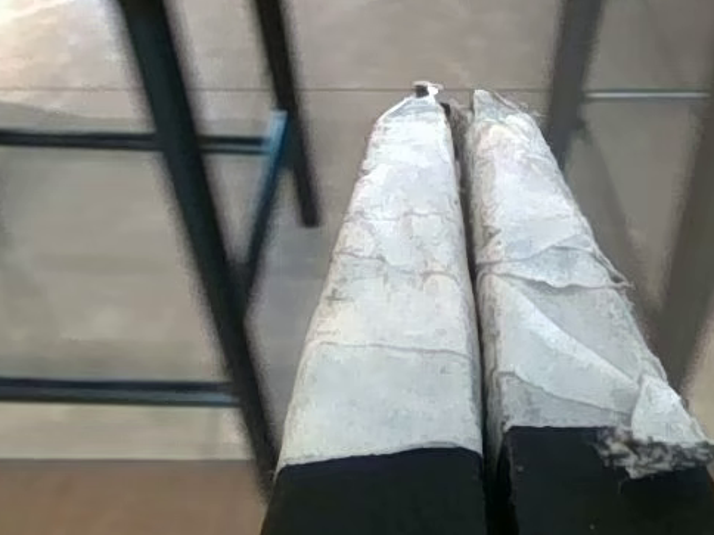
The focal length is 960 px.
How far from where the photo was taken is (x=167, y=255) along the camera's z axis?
1149 mm

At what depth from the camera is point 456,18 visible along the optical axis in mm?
1543

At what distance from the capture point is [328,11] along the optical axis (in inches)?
61.23

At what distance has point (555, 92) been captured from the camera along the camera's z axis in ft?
3.489

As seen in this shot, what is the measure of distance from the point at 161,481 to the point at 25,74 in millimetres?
765

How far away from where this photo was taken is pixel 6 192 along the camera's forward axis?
122.7cm

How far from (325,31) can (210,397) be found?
0.838 meters

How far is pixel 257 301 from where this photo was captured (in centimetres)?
110.7

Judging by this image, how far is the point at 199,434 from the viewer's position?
972mm

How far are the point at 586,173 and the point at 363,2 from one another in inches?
21.20

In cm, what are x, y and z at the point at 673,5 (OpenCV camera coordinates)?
(53.6, -44.7, 157.3)

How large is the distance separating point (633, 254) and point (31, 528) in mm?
733

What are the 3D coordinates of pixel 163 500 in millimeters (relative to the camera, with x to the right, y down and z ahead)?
(-182, 216, 921)

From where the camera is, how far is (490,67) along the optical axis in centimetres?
144.5

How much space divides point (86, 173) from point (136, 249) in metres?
0.174

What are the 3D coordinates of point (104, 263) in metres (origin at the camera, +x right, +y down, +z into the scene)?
(-0.300, -0.009, 1.137)

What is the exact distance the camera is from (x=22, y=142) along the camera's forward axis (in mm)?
1090
